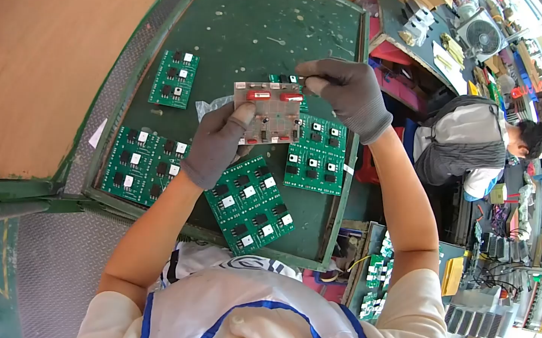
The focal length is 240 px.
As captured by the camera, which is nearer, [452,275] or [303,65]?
[303,65]

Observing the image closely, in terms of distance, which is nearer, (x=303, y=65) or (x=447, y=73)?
(x=303, y=65)

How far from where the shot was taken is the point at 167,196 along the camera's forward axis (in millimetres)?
278

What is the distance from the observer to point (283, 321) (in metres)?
0.21

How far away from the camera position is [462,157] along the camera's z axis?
799mm

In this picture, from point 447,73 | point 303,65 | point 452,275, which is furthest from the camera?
point 447,73

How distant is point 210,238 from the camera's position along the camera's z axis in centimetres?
41.3

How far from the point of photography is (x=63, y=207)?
1.039ft

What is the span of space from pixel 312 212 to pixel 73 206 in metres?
0.51

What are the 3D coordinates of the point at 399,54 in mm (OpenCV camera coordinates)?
(879, -773, 1270)

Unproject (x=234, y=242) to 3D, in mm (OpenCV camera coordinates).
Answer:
(-66, 135, 411)

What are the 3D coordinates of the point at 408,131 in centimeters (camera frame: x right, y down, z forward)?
(77.5, -22.1, 114.8)

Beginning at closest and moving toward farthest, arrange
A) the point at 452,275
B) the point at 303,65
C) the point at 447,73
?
the point at 303,65 → the point at 452,275 → the point at 447,73

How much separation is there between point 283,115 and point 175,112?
0.25 metres

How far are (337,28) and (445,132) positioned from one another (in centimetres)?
73.6

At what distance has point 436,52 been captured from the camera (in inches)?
42.84

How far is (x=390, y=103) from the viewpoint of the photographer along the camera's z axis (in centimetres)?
138.8

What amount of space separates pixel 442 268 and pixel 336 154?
0.84m

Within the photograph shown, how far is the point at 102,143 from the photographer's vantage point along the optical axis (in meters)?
0.38

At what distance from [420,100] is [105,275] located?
178.7cm

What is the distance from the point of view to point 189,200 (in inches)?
11.66

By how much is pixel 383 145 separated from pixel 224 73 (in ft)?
1.24
